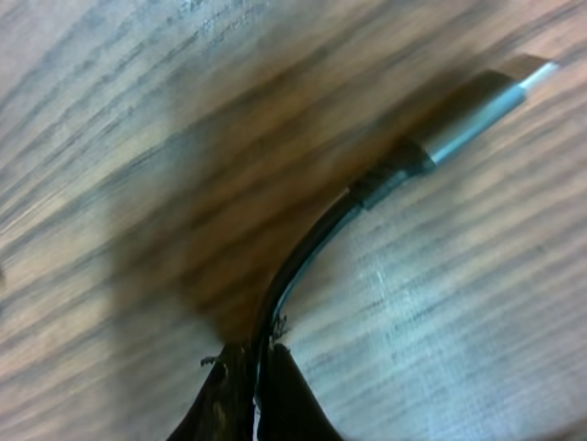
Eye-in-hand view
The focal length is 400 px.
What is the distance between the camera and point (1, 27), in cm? approximately 7.4 cm
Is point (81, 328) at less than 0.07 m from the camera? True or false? false
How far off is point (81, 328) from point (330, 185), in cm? approximately 7.1 cm
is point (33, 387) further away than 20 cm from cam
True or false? false
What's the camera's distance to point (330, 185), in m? approximately 0.089 m
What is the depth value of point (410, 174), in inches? approximately 3.4 in
